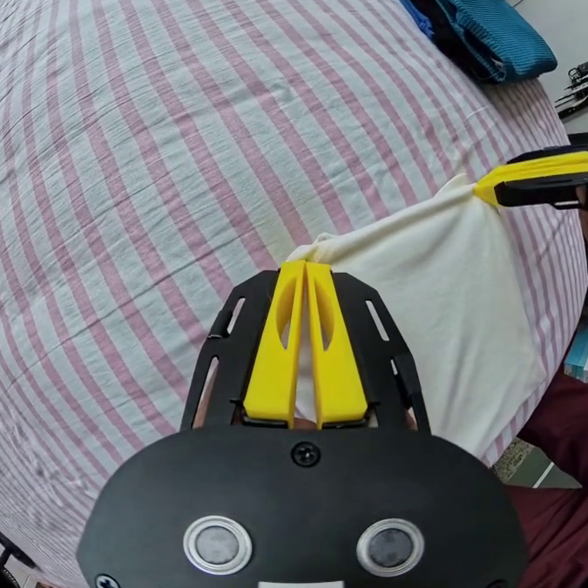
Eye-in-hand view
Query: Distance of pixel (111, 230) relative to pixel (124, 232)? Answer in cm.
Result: 1.0 centimetres
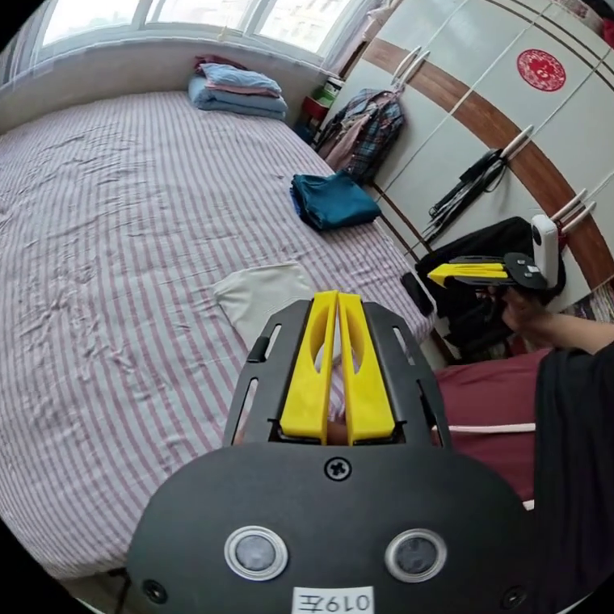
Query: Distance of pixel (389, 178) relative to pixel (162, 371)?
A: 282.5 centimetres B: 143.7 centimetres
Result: B: 143.7 centimetres
